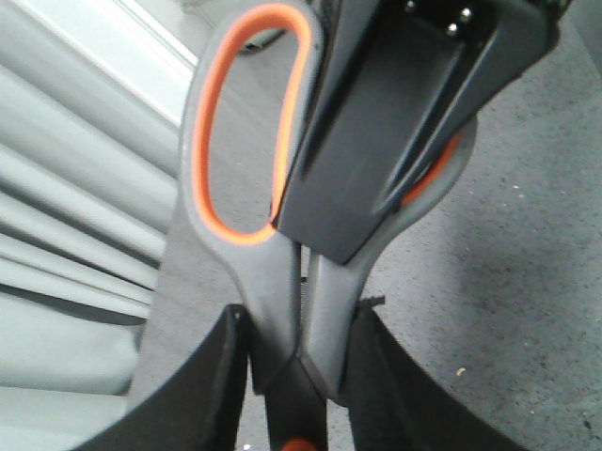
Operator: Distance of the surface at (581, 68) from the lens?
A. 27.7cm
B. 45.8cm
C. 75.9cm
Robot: B
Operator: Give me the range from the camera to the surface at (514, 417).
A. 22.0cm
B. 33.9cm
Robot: B
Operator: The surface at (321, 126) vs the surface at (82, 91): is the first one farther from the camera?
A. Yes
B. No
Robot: B
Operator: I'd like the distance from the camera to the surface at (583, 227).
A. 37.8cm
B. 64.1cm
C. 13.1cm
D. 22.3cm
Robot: A
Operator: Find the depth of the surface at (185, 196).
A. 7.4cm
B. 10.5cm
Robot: B
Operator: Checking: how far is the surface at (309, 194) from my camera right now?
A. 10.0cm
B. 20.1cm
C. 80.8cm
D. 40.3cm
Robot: A
